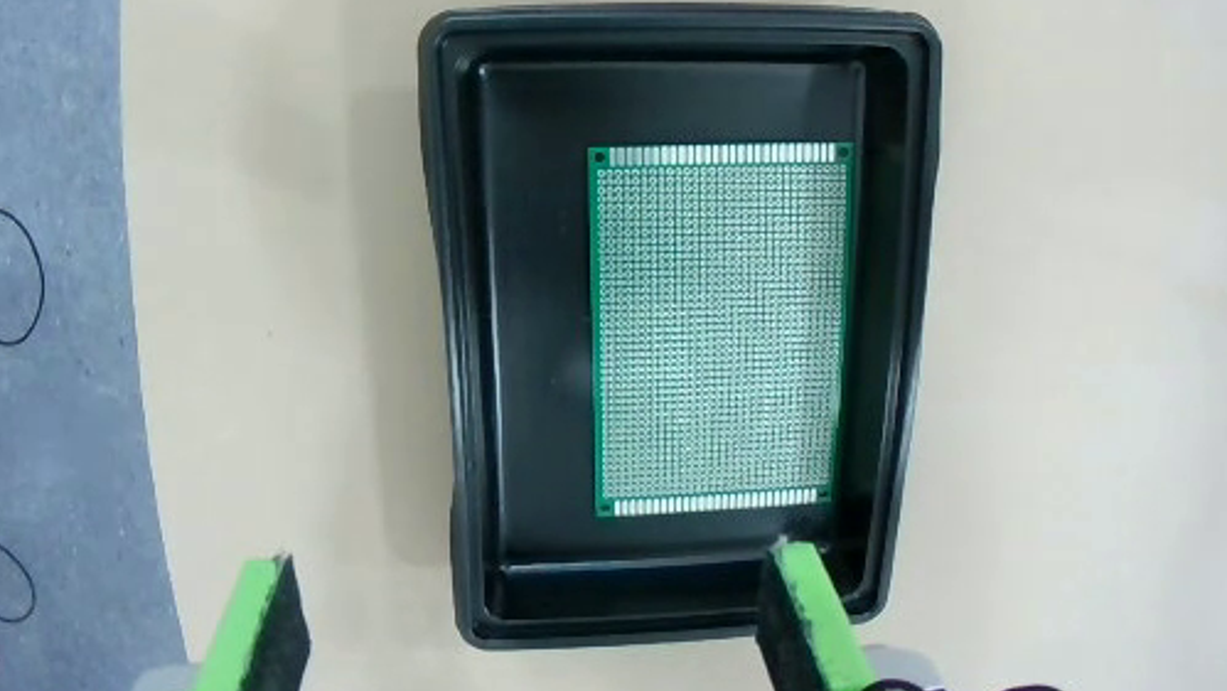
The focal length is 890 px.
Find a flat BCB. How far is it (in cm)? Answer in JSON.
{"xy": [721, 330], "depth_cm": 26.4}
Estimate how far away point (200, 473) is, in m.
0.277
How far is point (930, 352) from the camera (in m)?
0.271
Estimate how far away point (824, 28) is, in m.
0.209
